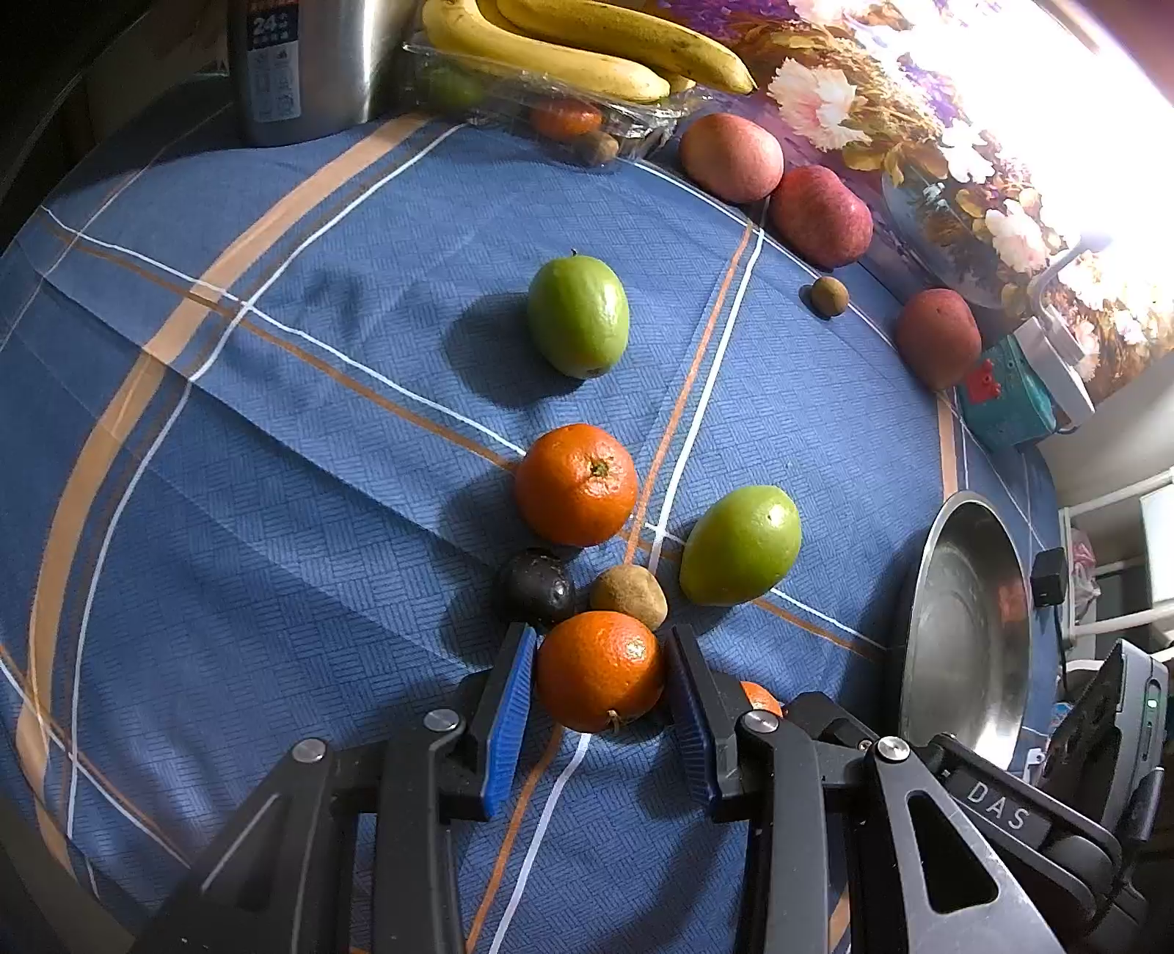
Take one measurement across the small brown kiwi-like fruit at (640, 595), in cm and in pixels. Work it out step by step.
Physical size ≈ 2.5 cm
Edge pixels: (596, 579), (667, 605)
Size in pixels = √((667 - 596)² + (605 - 579)²) = 76 px
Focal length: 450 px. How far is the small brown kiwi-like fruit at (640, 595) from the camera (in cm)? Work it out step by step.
Depth = focal length × physical size / size in pixels = 450 × 2.5 / 76 = 14.8 cm
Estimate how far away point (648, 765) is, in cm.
14.6
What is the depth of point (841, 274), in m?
0.271
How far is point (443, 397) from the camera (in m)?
0.153
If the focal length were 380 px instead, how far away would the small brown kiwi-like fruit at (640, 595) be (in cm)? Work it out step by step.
Depth = focal length × physical size / size in pixels = 380 × 2.5 / 76 = 12.5 cm
